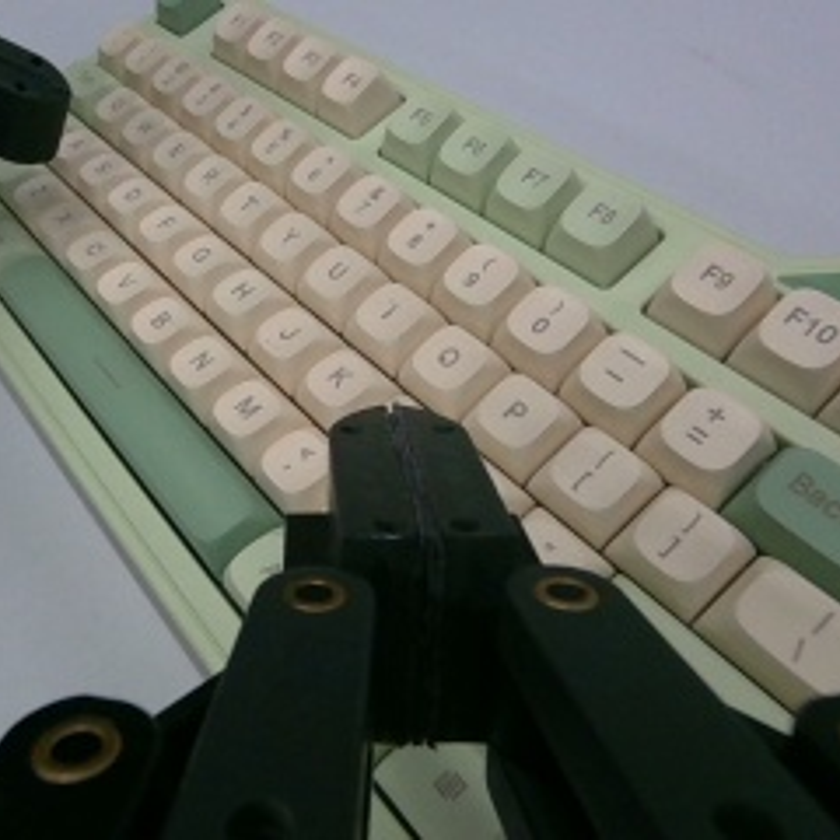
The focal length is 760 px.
the green spacebar located at (218, 512)_width (cm) = 1.8
the keyboard depth value (cm) = 18.8
